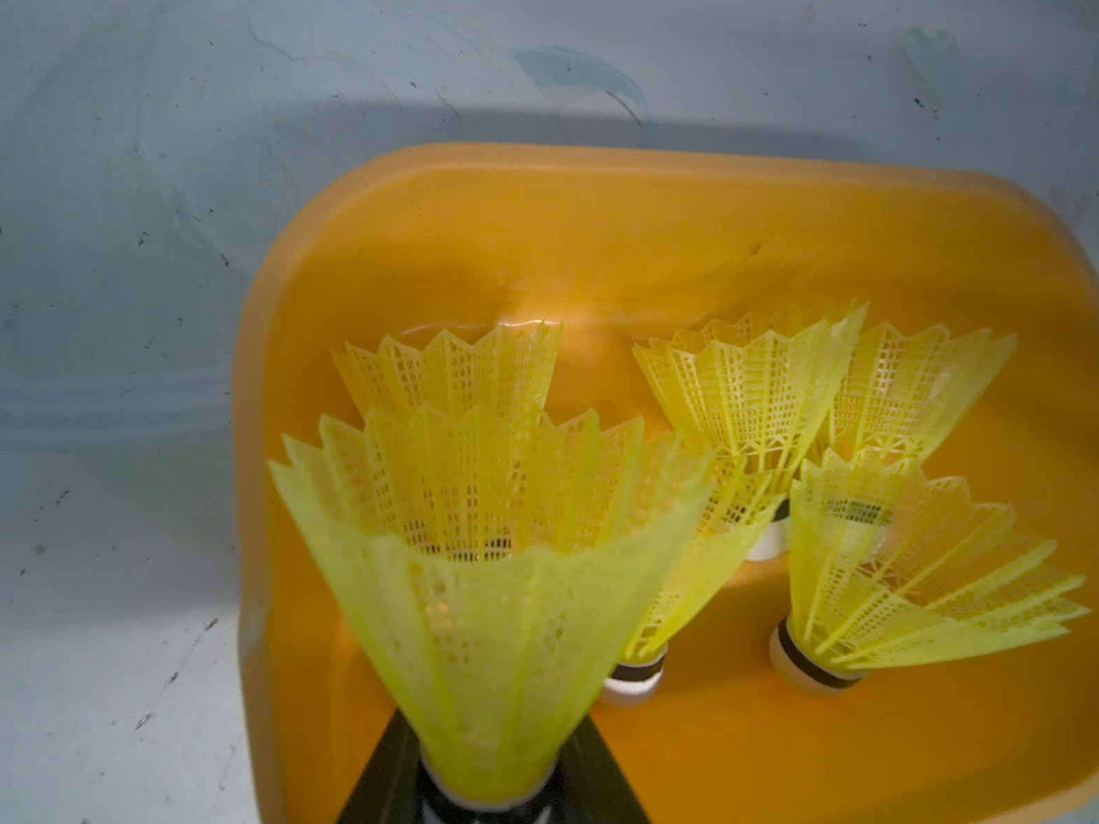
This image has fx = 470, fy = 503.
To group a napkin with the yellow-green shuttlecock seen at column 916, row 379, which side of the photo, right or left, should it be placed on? Right.
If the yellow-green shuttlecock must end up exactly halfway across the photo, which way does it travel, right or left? Left.
